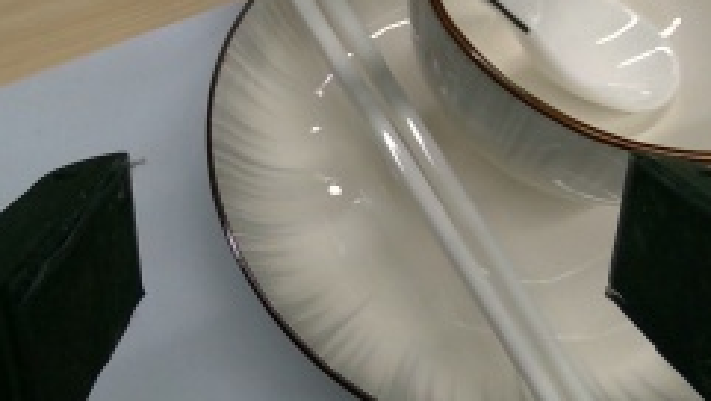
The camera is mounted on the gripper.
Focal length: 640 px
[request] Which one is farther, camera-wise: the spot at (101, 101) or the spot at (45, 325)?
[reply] the spot at (101, 101)
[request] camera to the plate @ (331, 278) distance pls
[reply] 18.3 cm
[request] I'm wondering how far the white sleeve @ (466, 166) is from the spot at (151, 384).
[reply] I don't see any white sleeve in this image.
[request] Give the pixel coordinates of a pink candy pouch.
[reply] I don't see the pink candy pouch anywhere in the frame.
